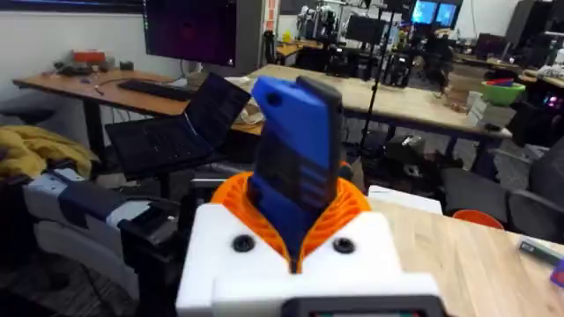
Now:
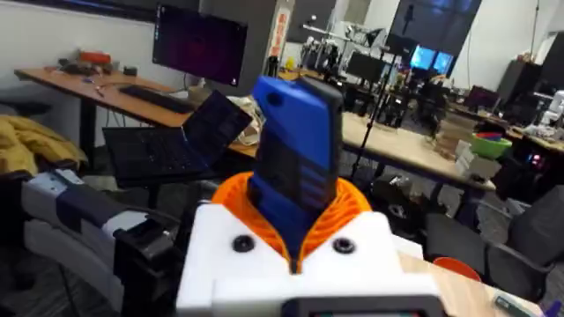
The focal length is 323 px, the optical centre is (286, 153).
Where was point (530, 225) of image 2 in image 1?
[550, 169]
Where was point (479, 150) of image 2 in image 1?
[491, 98]
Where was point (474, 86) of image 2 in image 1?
[481, 34]
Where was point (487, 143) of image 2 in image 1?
[499, 90]
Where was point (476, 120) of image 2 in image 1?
[485, 68]
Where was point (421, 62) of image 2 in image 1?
[423, 16]
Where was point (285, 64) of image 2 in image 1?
[282, 38]
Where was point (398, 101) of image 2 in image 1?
[402, 60]
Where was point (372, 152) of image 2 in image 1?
[380, 115]
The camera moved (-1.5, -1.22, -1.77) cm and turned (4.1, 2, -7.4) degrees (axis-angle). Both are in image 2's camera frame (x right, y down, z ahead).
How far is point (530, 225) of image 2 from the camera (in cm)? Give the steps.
Same point in image 1: (550, 169)
Lens distortion: small
Corrected for the turn = (550, 169) rotated by (-4.1, -2, 7.4) degrees = (529, 224)
Parallax in x = 529 − 530 = -1 px, too small to triangulate
Depth by eye ≈ 163.5 cm
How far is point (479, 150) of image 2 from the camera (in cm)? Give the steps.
Same point in image 1: (491, 98)
Lens distortion: small
Corrected for the turn = (491, 98) rotated by (-4.1, -2, 7.4) degrees = (478, 148)
Parallax in y = 148 − 150 = -2 px, too small to triangulate
Depth by eye ≈ 202.3 cm
